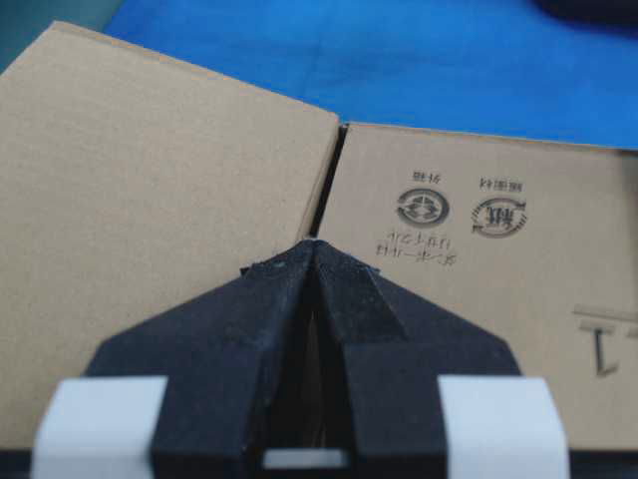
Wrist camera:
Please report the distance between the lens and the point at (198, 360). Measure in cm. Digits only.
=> 7.4
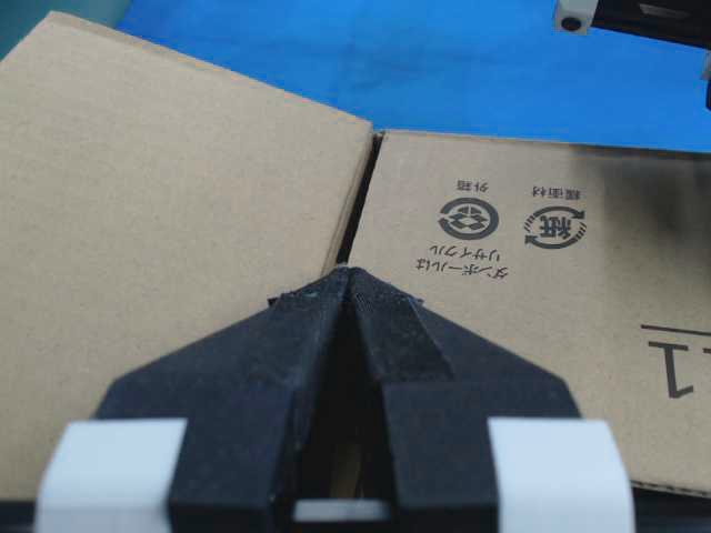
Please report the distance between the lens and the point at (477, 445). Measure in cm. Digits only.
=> 6.9
